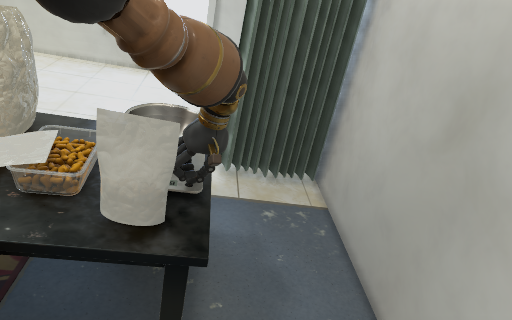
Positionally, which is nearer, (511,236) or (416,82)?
(511,236)

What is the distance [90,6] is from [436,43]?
0.864 metres

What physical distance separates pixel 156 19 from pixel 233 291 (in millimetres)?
813

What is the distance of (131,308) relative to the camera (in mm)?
922

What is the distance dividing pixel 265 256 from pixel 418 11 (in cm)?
85.2

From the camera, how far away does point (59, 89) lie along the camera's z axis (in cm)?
209.1

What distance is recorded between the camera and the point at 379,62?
1.232 m

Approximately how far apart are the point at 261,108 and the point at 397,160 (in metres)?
0.661

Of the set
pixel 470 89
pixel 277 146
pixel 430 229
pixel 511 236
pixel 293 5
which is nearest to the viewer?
pixel 511 236

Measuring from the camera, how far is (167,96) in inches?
91.73

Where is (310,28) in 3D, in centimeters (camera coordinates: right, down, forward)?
(19.9, -48.0, 135.4)

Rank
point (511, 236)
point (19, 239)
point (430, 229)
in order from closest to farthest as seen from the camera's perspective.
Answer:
point (19, 239)
point (511, 236)
point (430, 229)

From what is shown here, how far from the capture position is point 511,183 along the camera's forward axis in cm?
66.5

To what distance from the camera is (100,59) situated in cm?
267.8

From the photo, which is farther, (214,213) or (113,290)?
(214,213)

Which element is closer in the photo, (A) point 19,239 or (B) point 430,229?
(A) point 19,239

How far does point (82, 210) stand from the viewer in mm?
692

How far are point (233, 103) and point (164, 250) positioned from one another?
0.938ft

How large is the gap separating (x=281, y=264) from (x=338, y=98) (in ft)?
2.474

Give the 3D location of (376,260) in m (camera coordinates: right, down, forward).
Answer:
(0.353, 0.295, 1.088)

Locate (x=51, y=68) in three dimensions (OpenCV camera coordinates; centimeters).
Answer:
(-131.0, -58.6, 237.7)

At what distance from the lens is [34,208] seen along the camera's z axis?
671mm

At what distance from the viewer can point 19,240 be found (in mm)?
597
